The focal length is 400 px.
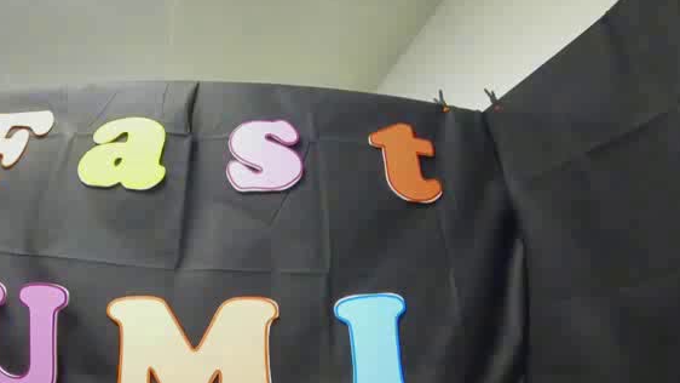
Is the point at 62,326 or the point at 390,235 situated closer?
the point at 62,326

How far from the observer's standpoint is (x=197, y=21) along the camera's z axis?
6.088 ft

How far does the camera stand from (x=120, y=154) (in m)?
0.855

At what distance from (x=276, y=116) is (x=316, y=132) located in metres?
0.122

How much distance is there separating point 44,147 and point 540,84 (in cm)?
152.6

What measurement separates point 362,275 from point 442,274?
22.3cm

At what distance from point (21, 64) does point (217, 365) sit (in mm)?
2478

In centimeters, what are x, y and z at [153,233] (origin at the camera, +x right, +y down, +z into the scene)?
(-40.4, 9.7, 76.7)

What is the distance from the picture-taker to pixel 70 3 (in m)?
1.494

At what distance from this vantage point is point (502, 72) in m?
1.418

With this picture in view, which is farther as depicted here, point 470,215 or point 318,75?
point 318,75

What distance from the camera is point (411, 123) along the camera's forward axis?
1224 millimetres

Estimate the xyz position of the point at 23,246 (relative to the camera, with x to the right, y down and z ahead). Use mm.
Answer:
(-708, 119, 655)

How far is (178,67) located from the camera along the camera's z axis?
2.143 meters

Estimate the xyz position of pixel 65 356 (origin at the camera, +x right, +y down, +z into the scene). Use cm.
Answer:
(-53.4, 36.6, 55.9)

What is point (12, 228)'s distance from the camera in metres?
0.667

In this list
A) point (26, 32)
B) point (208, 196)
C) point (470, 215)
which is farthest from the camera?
point (26, 32)

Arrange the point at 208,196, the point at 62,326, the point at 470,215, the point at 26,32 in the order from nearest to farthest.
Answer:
1. the point at 62,326
2. the point at 208,196
3. the point at 470,215
4. the point at 26,32

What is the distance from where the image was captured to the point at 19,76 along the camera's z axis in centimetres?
182.3

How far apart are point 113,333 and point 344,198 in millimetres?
639

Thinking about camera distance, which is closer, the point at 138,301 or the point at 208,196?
the point at 138,301

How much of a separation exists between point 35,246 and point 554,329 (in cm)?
133.8

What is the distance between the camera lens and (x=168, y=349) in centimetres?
63.5
